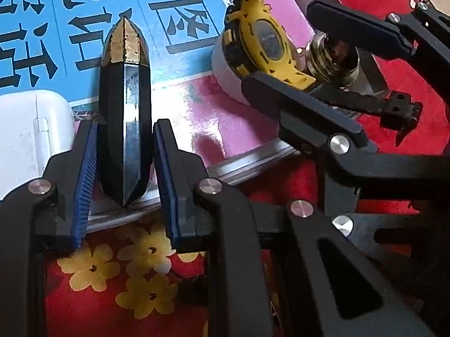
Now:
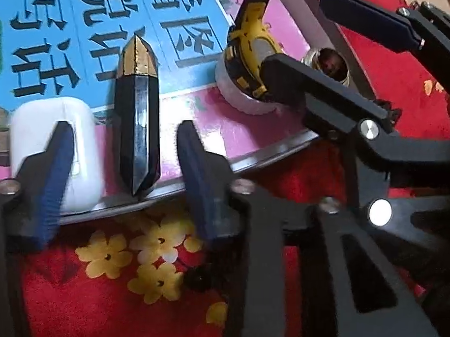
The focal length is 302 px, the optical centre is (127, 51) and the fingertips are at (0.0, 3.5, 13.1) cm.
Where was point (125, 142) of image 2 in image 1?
[112, 141]
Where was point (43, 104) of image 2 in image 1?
[14, 99]
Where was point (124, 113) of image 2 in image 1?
[111, 107]
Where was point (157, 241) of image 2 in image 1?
[148, 251]
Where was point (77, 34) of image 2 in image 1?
[56, 17]
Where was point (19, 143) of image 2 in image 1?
out of view
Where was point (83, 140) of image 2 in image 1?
[59, 139]
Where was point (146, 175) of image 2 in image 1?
[134, 182]
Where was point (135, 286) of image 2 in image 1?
[124, 299]
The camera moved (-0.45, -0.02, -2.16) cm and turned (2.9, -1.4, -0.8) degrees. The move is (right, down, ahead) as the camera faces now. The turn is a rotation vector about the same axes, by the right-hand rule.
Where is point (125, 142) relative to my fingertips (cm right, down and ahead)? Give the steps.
Match in image 1: (112, 141)
Lens distortion: small
Corrected for the turn = (112, 141) rotated by (-2.9, 1.4, 0.8) degrees = (118, 158)
Disparity in y = 158 − 142 = 16 px
Pixels from centre = 158 − 51 = 107 px
Depth = (focal length × move down − pixels from centre × move ahead) / disparity = (302 × (-0.02) − 107 × (-2.16)) / 16 = (-6.04 − (-231.12)) / 16 = 225.08 / 16 = 14.1 cm
Right of the camera ≈ -0.1 cm
Down from the camera ≈ 4.4 cm
Offset = (right, down, depth) − fingertips = (-0.1, 4.4, 14.1) − (0.0, 3.5, 13.1) = (-0.1, 0.9, 1.0) cm
Between the fingers? maybe
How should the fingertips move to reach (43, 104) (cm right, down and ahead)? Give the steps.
Match in image 1: (14, 99)
Lens distortion: too large to triangulate
Depth by eye ≈ 14.4 cm
Right of the camera ≈ -4.2 cm
Down from the camera ≈ 2.7 cm
Offset = (right, down, depth) − fingertips = (-4.2, 2.7, 14.4) − (0.0, 3.5, 13.1) = (-4.2, -0.8, 1.3) cm
Between the fingers? no
